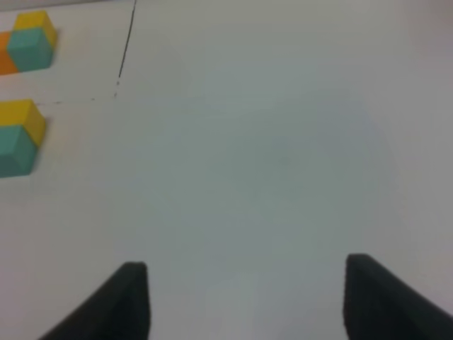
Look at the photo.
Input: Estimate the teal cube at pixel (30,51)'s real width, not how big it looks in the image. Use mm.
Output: 51 millimeters
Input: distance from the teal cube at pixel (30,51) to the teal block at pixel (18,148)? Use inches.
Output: 6.3 inches
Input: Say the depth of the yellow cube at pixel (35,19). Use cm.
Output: 55.0 centimeters
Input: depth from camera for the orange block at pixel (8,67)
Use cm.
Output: 53.4 centimeters
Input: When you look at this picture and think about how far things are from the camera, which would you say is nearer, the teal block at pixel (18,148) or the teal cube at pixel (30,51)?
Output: the teal block
